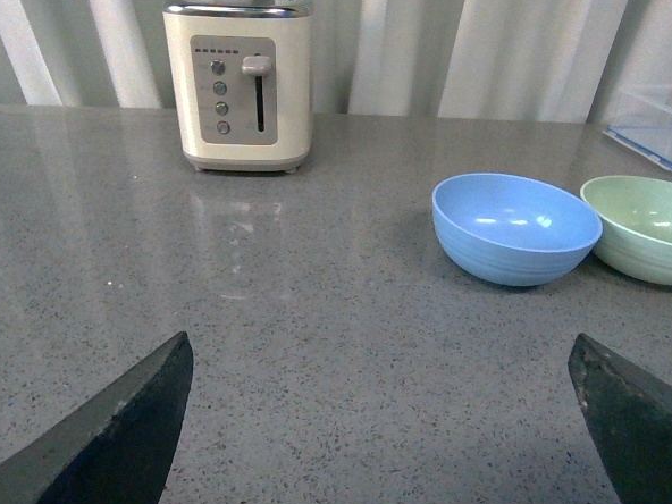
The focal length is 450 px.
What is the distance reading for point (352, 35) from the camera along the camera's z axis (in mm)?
722

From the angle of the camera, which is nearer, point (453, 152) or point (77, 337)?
point (77, 337)

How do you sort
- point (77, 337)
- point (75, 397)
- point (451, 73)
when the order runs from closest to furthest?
point (75, 397), point (77, 337), point (451, 73)

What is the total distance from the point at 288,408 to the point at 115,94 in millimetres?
720

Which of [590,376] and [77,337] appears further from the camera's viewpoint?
[77,337]

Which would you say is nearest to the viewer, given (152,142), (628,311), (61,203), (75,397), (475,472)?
(475,472)

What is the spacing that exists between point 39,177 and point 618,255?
0.605m

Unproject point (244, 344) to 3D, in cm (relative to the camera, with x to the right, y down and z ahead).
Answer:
(-6.2, 6.2, 30.5)

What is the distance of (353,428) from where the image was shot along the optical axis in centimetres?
25.3

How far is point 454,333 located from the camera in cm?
32.2

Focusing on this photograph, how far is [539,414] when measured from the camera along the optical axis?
0.870 ft

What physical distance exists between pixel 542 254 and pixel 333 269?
162 mm

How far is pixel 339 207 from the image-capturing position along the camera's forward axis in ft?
1.578

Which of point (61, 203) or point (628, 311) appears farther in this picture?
point (61, 203)

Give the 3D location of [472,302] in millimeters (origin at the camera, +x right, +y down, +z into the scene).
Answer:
(107, 39, 353)

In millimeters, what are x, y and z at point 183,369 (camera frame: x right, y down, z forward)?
(-32, 25, 95)

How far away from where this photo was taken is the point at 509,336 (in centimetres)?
32.2

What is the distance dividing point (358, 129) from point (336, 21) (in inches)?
7.05

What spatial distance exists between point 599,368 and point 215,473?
0.653 feet

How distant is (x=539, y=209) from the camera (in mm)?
419

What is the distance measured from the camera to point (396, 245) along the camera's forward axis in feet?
1.376

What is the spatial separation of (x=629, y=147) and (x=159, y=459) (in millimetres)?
799

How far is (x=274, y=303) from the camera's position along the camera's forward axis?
1.125 ft
